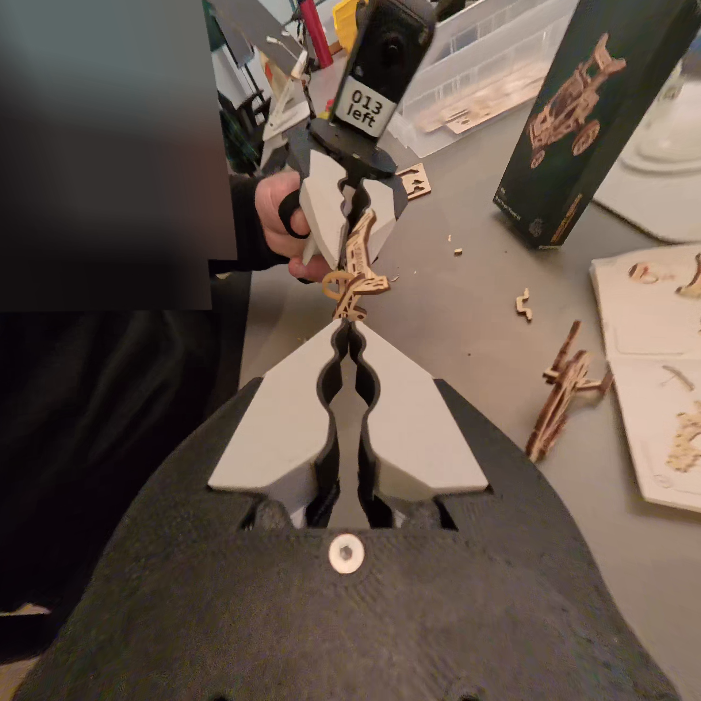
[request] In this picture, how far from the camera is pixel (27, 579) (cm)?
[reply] 23.0
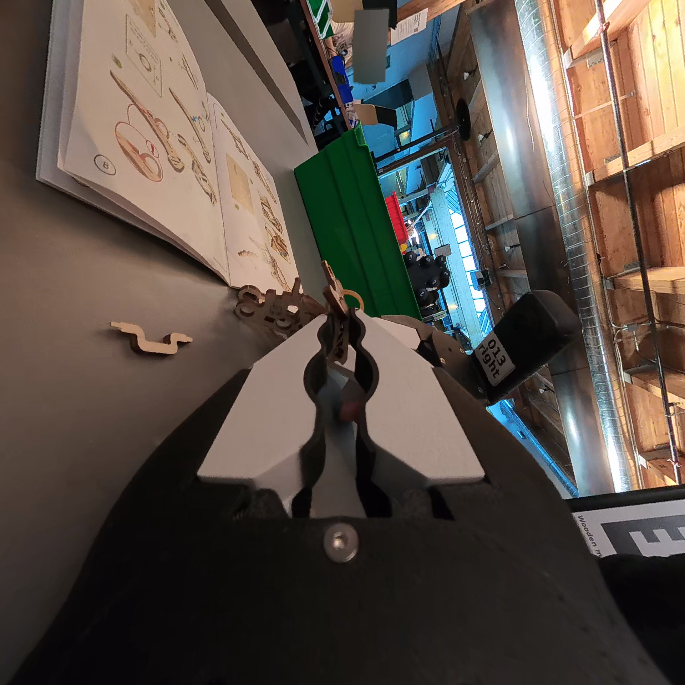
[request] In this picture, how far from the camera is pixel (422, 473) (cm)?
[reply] 6.3
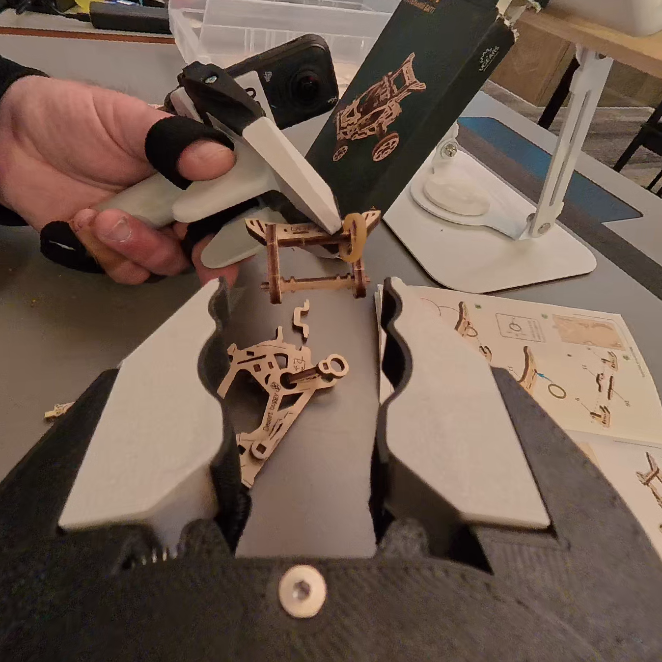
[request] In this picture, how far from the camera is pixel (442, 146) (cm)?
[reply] 40.4
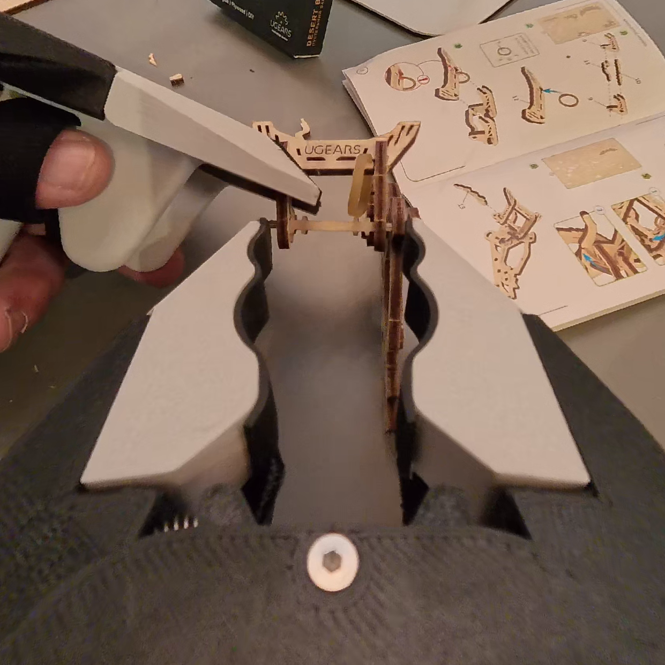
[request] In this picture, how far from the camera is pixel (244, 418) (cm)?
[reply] 7.3
